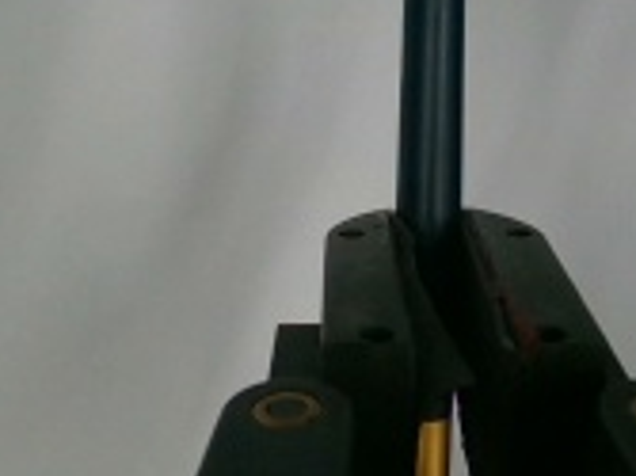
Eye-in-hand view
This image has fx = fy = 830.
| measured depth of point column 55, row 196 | 16.1 centimetres. |
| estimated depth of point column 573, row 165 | 16.6 centimetres. |
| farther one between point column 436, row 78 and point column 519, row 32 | Point column 519, row 32. |
